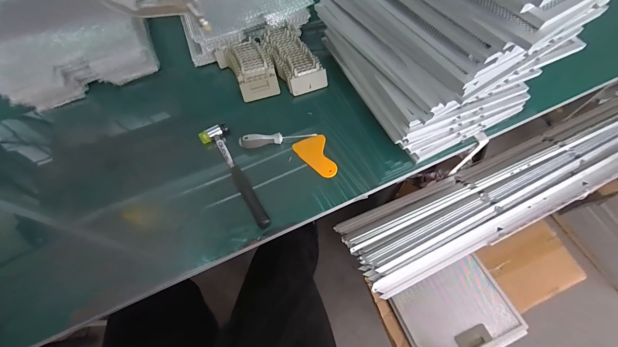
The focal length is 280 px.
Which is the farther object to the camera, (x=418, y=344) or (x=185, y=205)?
(x=185, y=205)

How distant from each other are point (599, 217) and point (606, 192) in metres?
0.226

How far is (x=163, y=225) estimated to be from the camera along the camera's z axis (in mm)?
1040

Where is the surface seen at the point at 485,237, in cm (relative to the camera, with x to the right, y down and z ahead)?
(41.8, 15.2, 66.8)

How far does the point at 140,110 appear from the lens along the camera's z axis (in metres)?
0.781

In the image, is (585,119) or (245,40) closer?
(245,40)

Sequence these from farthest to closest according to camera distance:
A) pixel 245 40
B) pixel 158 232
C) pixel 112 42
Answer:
pixel 158 232 → pixel 245 40 → pixel 112 42

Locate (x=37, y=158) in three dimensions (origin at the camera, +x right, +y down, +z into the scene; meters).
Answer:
(-1.057, -0.060, 1.099)

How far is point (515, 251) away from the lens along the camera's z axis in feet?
2.792

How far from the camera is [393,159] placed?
613mm

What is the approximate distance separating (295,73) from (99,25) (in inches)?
15.87

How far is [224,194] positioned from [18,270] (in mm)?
580

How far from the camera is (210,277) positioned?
1.101 metres

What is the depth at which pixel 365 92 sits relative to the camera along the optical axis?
59.8 cm

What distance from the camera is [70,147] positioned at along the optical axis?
28.12 inches

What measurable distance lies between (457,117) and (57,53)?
2.710ft

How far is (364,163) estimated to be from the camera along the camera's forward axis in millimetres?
726

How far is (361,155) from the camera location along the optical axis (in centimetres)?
72.3

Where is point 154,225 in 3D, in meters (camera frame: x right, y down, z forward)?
(-0.558, 0.188, 1.024)

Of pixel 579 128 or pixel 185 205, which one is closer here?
pixel 579 128

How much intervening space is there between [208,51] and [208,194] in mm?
591

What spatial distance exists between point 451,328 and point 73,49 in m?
1.097

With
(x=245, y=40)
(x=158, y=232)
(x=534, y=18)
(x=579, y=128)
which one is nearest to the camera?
(x=534, y=18)
